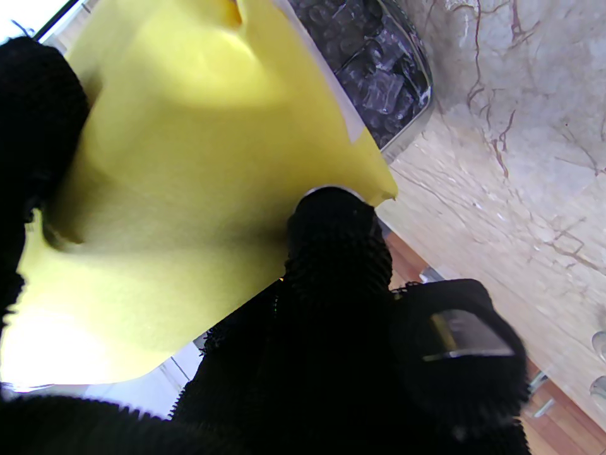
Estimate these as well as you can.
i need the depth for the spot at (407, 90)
Depth: 0.173 meters.

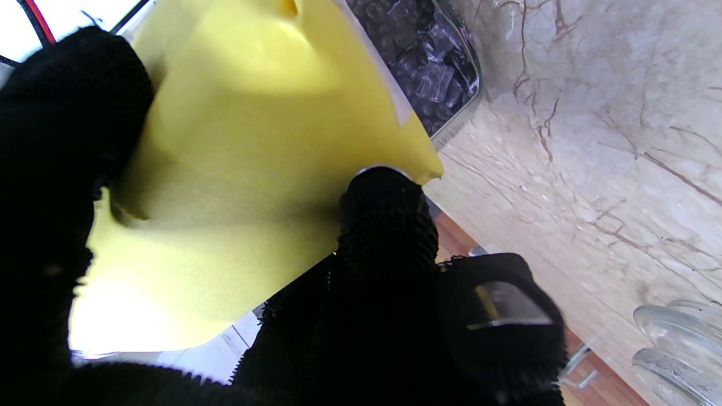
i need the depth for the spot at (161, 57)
Depth: 0.077 meters.

